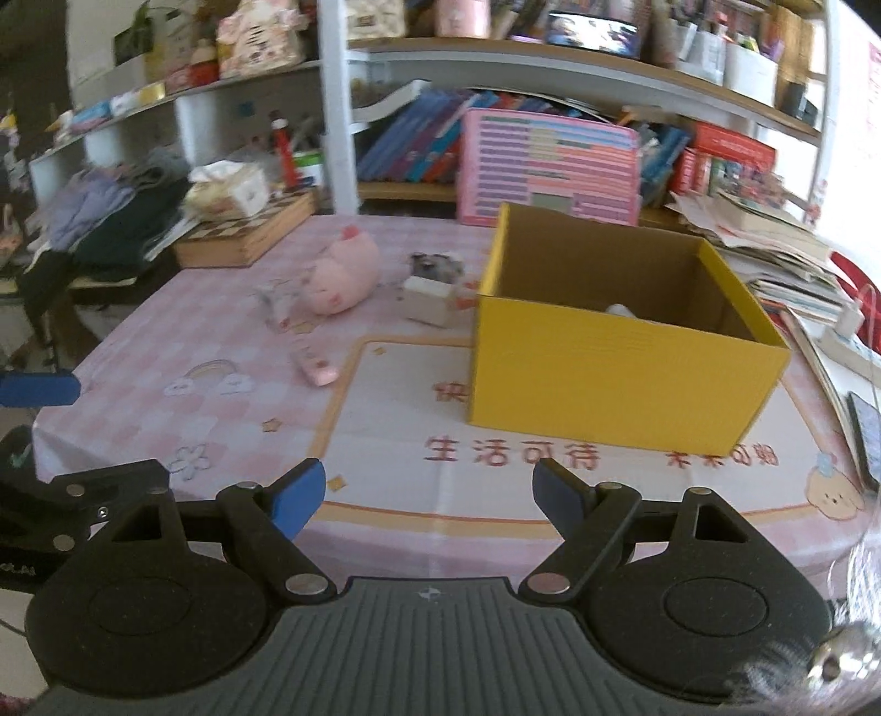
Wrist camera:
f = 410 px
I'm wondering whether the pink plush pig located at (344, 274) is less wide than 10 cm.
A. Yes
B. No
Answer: A.
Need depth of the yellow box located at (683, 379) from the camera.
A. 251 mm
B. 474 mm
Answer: A.
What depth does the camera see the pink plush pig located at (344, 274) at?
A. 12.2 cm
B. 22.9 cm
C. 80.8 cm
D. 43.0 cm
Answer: D.
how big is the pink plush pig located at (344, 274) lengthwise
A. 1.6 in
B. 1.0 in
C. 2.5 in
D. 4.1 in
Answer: D.
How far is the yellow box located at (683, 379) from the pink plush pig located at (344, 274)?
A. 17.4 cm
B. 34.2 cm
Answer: B.
